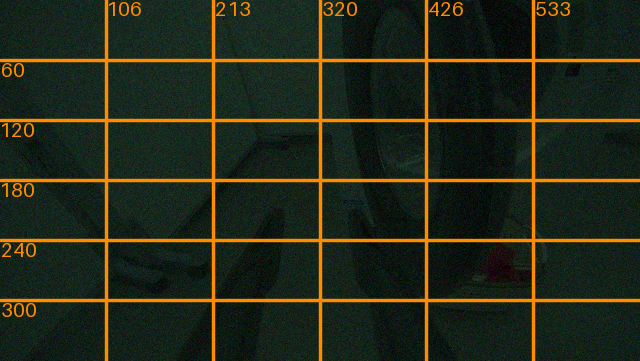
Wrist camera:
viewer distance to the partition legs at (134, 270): 27.9 inches
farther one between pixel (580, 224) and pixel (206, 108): pixel (206, 108)
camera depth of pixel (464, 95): 5.3 inches
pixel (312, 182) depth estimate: 39.4 inches
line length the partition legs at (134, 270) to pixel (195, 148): 18.6 inches
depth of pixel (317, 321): 21.1 inches
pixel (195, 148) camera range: 37.3 inches
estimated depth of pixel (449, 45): 5.2 inches
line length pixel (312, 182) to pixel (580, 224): 34.3 inches
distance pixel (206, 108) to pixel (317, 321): 35.3 inches
